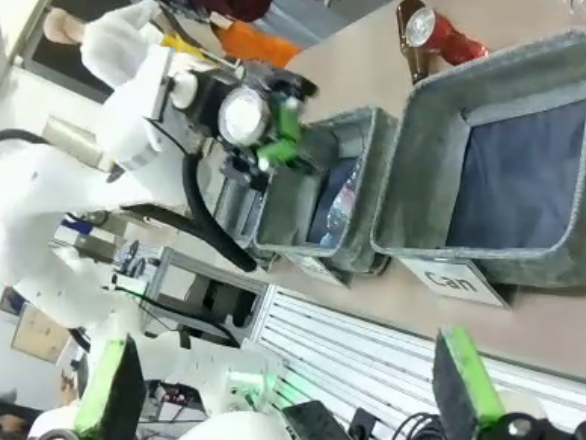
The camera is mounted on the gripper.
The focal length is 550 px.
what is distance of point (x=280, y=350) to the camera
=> 1.20 meters
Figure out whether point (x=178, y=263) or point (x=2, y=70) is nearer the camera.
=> point (x=178, y=263)
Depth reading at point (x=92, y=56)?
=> 2.44 meters
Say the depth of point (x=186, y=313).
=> 2.61 meters
